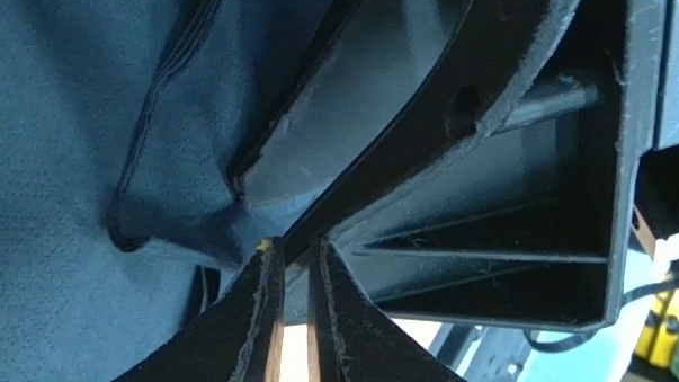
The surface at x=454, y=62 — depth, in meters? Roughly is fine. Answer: Its depth is about 0.12 meters.
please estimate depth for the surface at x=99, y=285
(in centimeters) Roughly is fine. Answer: It's roughly 17 centimeters from the lens.
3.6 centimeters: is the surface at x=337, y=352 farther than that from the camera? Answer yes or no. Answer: yes
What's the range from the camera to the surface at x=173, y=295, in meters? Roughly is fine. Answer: 0.19 meters, roughly.
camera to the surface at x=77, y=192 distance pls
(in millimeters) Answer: Roughly 155 millimeters.
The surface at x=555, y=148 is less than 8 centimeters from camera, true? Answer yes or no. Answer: no
